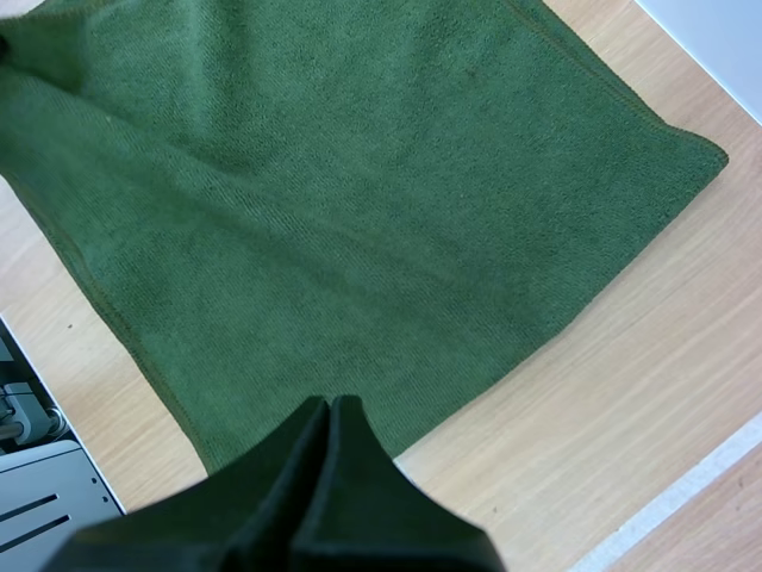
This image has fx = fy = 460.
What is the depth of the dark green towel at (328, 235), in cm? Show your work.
Actual span: about 38.4 cm
Endpoints: (45, 235), (656, 235)
Span in pixels = 656 - 45 = 611 px
Distance from the camera = focal length * actual span / span in pixels = 460 * 38.4 / 611 = 28.9 cm
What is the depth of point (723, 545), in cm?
25.0
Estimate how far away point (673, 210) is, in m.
0.266
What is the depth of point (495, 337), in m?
0.271
